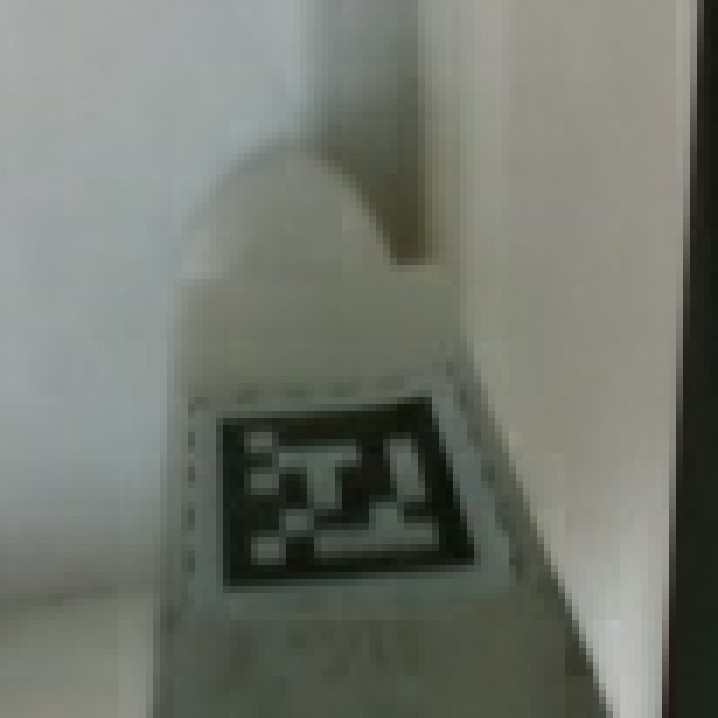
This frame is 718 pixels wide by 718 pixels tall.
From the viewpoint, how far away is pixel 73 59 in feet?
0.471

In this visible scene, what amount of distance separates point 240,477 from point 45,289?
71mm

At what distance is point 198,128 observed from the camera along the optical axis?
14.8 cm

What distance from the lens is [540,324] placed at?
13.4 cm

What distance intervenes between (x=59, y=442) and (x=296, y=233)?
39 millimetres

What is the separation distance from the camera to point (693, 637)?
7.14 inches

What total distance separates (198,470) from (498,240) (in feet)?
0.177

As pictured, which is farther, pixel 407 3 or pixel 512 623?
pixel 407 3

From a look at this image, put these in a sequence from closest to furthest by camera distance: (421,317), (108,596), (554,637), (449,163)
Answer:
(554,637) < (421,317) < (449,163) < (108,596)

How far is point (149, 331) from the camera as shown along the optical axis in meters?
0.153

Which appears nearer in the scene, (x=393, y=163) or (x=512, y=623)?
(x=512, y=623)

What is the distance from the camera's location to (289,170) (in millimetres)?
146

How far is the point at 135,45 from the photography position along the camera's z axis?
144 millimetres

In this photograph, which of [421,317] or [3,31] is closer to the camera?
[421,317]

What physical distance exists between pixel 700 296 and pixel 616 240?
0.042m

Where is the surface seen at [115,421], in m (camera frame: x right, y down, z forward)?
(-0.035, 0.005, 0.155)

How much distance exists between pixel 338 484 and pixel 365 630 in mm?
14

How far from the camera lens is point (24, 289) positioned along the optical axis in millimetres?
149

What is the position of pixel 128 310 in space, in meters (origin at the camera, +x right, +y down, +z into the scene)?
(-0.032, -0.004, 0.152)

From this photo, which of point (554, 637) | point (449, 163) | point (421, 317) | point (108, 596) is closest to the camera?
point (554, 637)

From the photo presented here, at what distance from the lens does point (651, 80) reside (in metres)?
0.130

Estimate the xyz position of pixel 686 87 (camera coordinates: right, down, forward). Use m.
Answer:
(0.038, -0.018, 0.131)

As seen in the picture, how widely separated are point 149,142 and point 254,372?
5.4 cm
